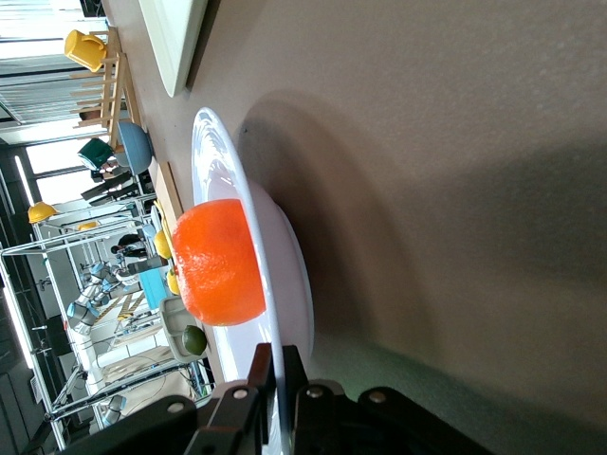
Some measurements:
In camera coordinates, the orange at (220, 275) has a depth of 18 cm.
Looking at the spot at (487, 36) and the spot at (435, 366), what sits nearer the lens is the spot at (487, 36).
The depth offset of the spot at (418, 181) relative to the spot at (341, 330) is -8 cm.
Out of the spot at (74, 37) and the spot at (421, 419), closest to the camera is the spot at (421, 419).
